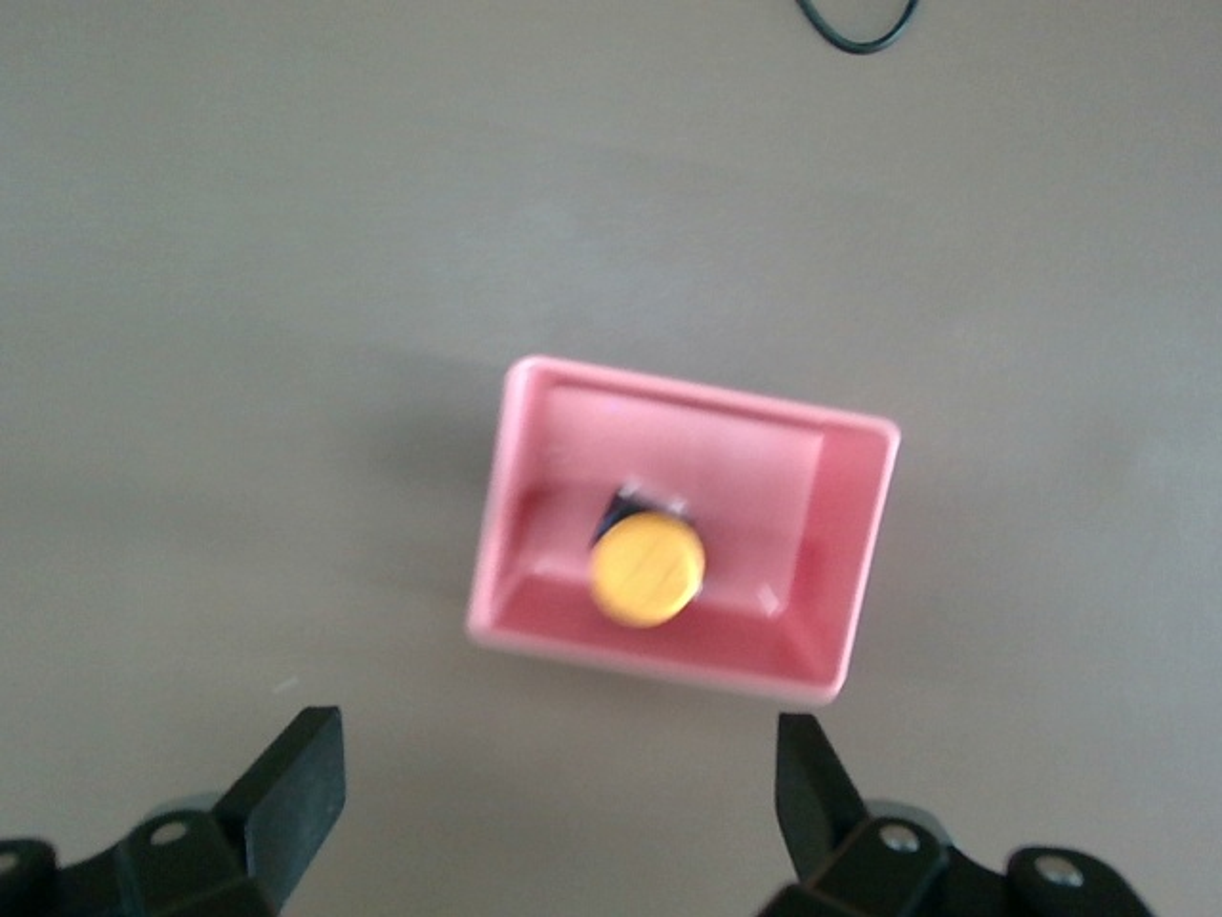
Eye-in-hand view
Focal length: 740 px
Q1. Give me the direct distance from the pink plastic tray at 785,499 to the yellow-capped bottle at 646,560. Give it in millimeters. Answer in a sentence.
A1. They're about 108 millimeters apart.

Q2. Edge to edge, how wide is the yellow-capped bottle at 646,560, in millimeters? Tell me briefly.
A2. 41 millimeters

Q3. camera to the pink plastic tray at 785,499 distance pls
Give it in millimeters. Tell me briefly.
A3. 343 millimeters from the camera.

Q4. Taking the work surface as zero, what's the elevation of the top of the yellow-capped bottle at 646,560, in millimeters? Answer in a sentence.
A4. Its top is 86 millimeters up.

